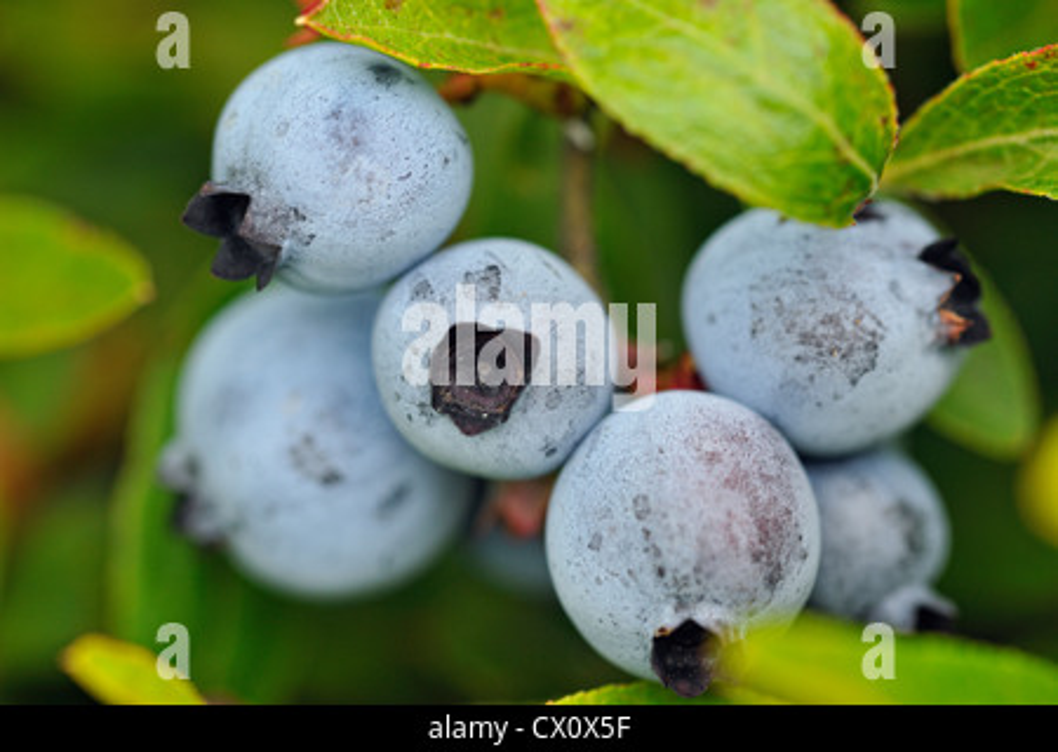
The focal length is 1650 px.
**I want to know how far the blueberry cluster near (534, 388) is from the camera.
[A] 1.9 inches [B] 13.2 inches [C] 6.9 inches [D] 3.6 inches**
A

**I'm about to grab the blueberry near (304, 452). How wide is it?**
0.4 inches

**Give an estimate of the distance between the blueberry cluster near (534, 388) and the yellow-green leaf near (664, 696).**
0.4 inches

